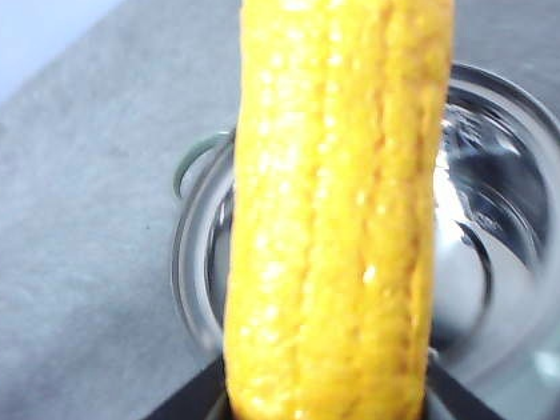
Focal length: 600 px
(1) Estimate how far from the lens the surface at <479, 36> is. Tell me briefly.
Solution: 562mm from the camera.
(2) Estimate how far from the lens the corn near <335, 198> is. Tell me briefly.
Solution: 93mm from the camera.
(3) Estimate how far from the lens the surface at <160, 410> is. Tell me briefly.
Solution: 91mm from the camera.
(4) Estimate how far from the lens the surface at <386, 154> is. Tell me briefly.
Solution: 94mm from the camera.
